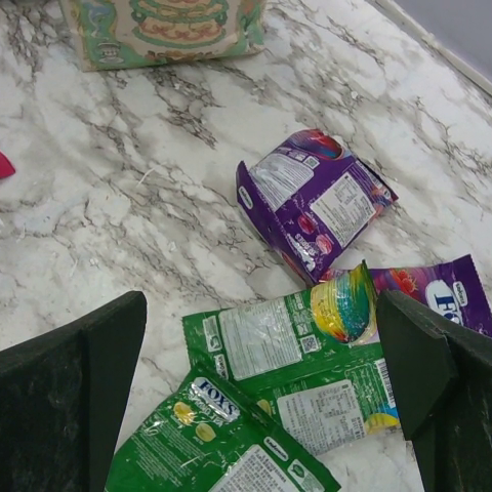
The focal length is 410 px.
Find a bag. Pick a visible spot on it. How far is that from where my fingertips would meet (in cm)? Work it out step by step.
Where the fingertips would meet: pixel (261, 297), depth: about 14.9 cm
Bag: pixel (117, 33), depth: about 39.0 cm
Ahead = object depth - fingertip depth = 39.0 - 14.9 = 24.1 cm
Right of the fingertips: about -15.2 cm
Down from the fingertips: about -22.8 cm
Distance = sqrt(ahead^2 + right^2 + down^2) = sqrt(24.1^2 + (-15.2)^2 + (-22.8)^2) = 36.5 cm
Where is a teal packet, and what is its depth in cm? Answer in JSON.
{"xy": [208, 440], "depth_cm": 28.9}
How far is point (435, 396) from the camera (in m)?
0.096
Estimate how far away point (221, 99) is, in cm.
44.6
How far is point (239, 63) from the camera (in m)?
0.471
